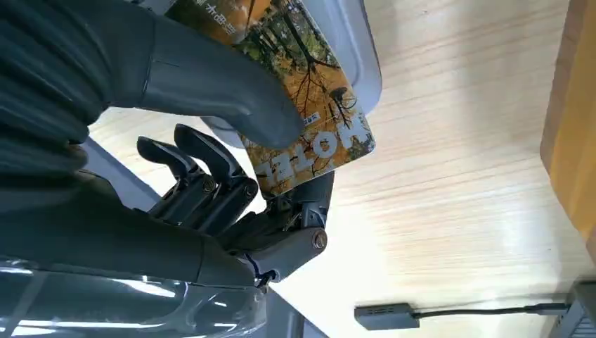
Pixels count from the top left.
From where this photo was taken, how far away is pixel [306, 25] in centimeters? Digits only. 11.2
